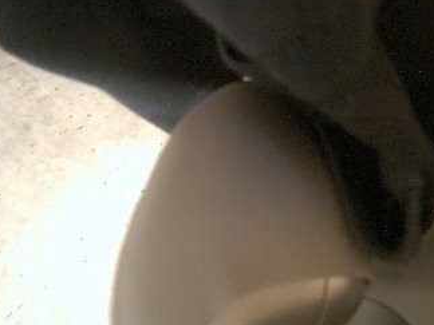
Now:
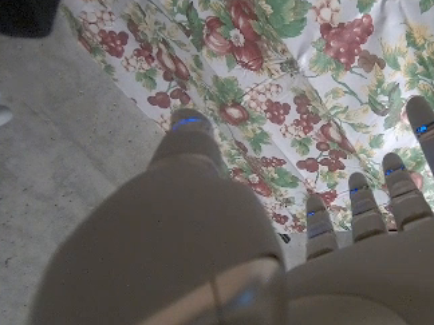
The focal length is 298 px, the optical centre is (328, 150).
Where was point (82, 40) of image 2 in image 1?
out of view
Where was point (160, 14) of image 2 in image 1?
out of view
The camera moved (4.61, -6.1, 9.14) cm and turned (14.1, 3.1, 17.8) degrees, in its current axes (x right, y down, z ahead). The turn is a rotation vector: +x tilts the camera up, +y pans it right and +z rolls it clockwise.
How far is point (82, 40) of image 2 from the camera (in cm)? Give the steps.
Match in image 1: out of view, so can't triangulate
Depth ≈ 71.5 cm
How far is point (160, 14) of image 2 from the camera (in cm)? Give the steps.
Match in image 1: out of view, so can't triangulate
Depth ≈ 62.0 cm
